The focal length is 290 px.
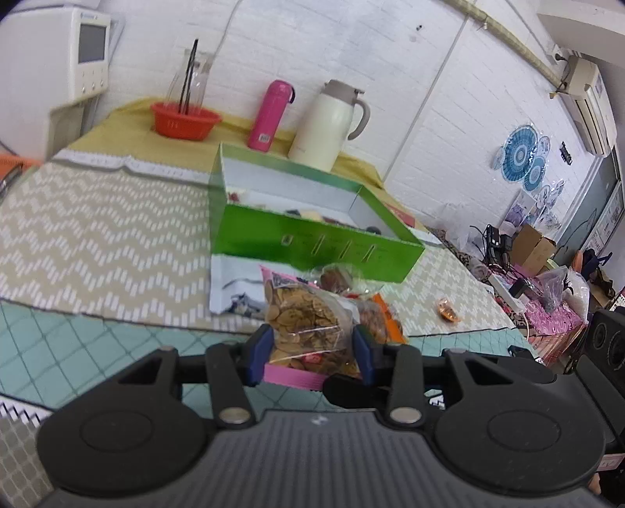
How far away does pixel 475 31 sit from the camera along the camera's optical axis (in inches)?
27.15

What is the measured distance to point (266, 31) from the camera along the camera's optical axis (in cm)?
57.8

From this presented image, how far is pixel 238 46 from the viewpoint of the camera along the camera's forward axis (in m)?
0.584

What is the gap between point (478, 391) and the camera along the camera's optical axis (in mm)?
63

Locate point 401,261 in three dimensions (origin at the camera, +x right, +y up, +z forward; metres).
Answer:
(0.108, -0.003, 0.389)

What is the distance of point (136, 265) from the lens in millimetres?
230

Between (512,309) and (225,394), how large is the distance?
998mm

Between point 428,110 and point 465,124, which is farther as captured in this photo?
point 465,124

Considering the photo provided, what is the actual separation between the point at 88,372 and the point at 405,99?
3.285 feet

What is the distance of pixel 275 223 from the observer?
0.285 meters

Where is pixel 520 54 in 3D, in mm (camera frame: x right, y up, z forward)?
(832, 861, 772)

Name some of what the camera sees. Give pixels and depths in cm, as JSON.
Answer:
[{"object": "worktop", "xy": [78, 234], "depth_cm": 21.7}]

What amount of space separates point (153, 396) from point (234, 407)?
2.1 centimetres

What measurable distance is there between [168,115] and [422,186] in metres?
0.907

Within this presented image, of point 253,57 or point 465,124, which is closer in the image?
point 253,57

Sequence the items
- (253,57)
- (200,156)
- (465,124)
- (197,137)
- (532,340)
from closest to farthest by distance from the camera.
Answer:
1. (200,156)
2. (197,137)
3. (253,57)
4. (532,340)
5. (465,124)

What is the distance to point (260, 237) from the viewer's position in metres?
0.289

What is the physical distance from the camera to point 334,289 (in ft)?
0.990
